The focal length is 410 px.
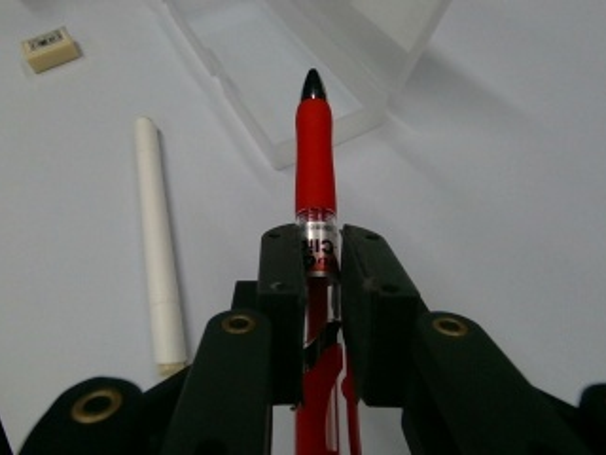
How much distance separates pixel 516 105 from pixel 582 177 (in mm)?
56

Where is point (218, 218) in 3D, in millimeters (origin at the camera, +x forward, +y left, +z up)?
(207, 43, 4)

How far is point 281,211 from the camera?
208 millimetres

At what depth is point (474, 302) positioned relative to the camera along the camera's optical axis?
181mm

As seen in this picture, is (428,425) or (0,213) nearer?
(428,425)

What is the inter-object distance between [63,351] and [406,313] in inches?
6.45

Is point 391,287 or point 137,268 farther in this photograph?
point 137,268

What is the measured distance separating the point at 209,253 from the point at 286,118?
0.096 m

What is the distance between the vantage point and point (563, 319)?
17.6cm

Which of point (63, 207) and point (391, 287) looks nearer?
point (391, 287)

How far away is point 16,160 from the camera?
232 millimetres

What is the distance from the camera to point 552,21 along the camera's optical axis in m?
0.283

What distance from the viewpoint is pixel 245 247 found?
19.7 centimetres

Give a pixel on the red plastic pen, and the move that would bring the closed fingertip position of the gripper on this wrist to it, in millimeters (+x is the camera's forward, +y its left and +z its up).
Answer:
[315,162], offset (-13, -1, 22)

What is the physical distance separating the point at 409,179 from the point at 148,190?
0.135 meters

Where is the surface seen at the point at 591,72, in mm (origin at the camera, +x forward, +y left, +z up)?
(255, -172, 92)

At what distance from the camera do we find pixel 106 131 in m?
0.242

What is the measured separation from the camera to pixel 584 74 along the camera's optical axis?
0.254 meters
